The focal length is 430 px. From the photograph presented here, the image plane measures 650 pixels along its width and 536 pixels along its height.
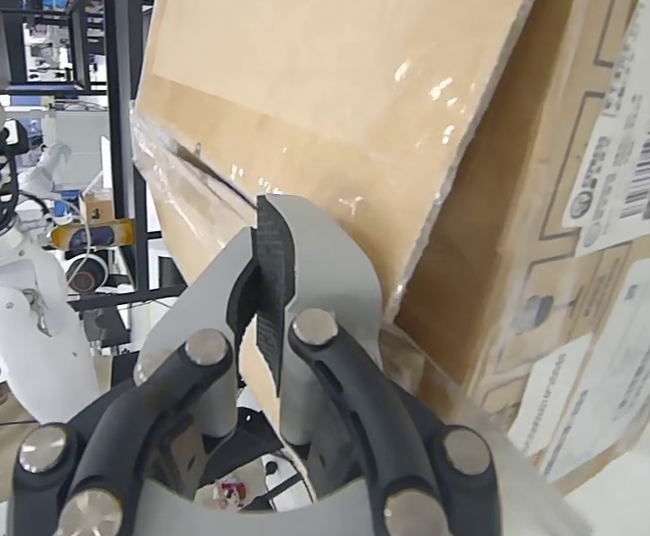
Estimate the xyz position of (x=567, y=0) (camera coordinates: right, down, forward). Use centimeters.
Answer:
(4.6, -4.9, 7.8)

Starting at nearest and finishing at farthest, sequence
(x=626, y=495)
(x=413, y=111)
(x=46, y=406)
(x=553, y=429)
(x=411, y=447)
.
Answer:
(x=411, y=447)
(x=413, y=111)
(x=553, y=429)
(x=626, y=495)
(x=46, y=406)

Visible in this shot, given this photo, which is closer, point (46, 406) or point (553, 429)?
point (553, 429)

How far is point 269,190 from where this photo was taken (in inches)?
5.77

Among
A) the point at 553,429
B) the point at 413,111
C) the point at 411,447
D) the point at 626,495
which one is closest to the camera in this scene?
the point at 411,447

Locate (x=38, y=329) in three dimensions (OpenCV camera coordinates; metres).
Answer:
(-0.322, 0.075, 0.475)

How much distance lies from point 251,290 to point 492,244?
5.7 cm

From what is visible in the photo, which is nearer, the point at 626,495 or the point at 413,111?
the point at 413,111

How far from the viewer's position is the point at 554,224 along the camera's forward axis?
10.5cm

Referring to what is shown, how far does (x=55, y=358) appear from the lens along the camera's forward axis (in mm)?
502

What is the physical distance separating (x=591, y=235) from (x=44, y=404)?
1.931ft

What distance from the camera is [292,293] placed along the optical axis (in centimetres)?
9.4

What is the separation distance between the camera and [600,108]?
3.69 inches

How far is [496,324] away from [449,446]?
0.150ft

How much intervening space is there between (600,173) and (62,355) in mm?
567

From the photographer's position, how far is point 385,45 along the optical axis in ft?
0.347

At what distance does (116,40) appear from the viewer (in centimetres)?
88.4

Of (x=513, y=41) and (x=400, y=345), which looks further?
(x=400, y=345)

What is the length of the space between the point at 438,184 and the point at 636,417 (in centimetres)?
18.8

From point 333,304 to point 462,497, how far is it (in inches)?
1.52

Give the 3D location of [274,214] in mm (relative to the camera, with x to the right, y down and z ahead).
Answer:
(-13, -12, 107)

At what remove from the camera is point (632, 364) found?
180mm

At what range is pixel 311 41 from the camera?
0.130 metres
